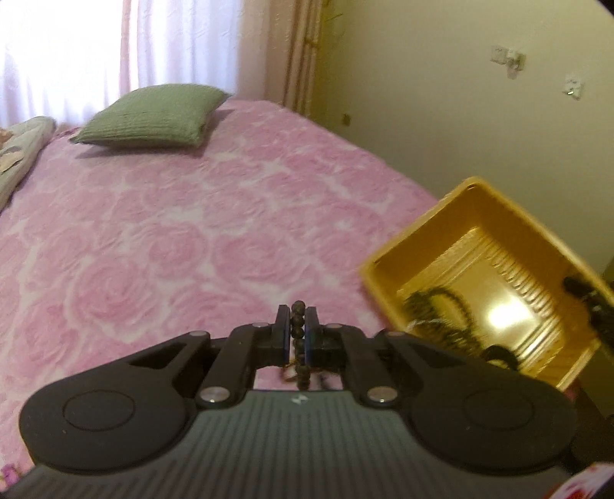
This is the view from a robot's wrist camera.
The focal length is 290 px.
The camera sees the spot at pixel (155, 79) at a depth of 1316 mm.
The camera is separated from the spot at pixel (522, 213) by 262 mm.
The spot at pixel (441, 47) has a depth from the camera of 1106 mm.
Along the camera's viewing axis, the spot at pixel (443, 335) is 280 mm out.
